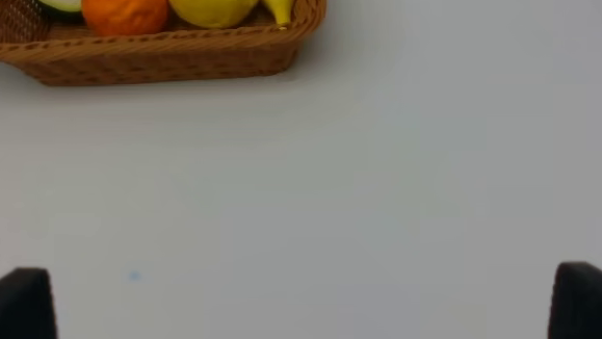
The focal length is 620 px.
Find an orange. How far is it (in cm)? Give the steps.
Pixel: (124, 3)
Edges: (82, 3), (166, 0)
Size in pixels = sqrt((166 - 82)^2 + (3 - 0)^2) = 84 px
Physical size: about 7.2 cm
Depth = focal length * physical size / size in pixels = 620 * 7.2 / 84 = 53.1 cm
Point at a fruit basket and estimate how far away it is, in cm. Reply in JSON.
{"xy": [12, 32], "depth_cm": 56.3}
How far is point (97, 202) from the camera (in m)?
0.477
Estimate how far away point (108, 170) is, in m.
0.498
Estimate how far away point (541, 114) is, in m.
0.497
